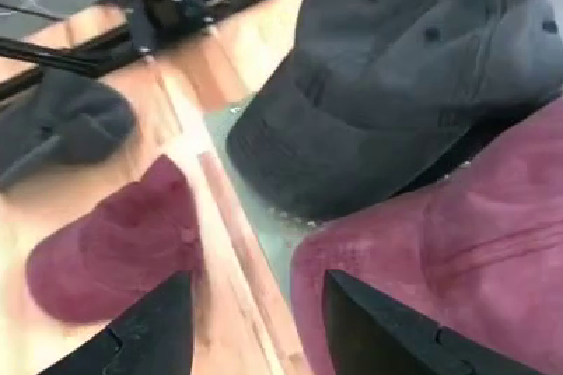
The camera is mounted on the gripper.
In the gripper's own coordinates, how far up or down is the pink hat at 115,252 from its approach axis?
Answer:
down by 16.9 cm
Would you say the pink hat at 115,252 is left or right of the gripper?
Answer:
left
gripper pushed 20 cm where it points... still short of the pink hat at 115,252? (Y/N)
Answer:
Y
